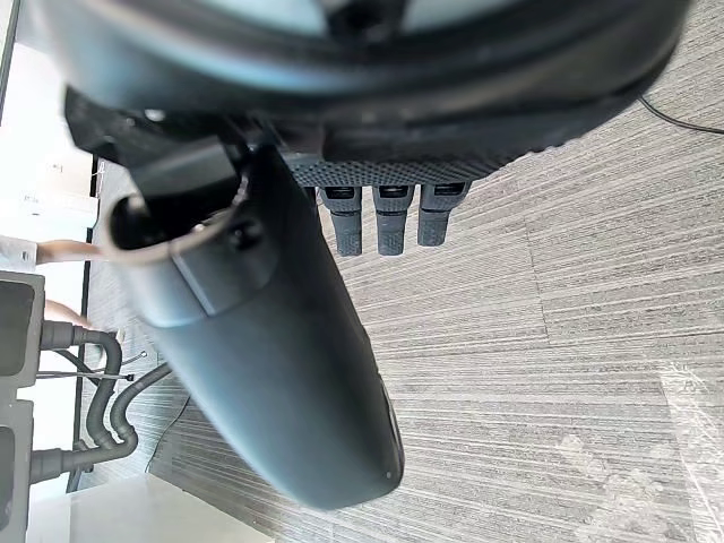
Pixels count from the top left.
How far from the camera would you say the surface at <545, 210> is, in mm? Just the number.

620

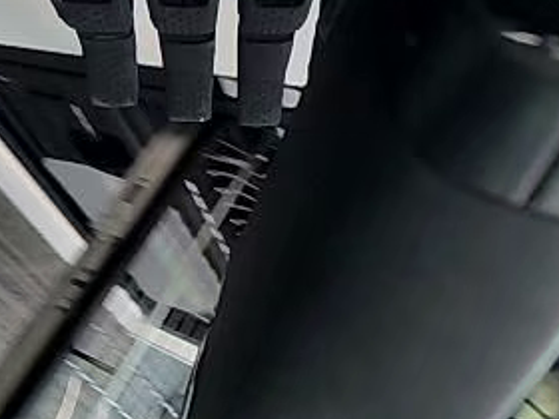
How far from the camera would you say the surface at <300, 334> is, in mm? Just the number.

62

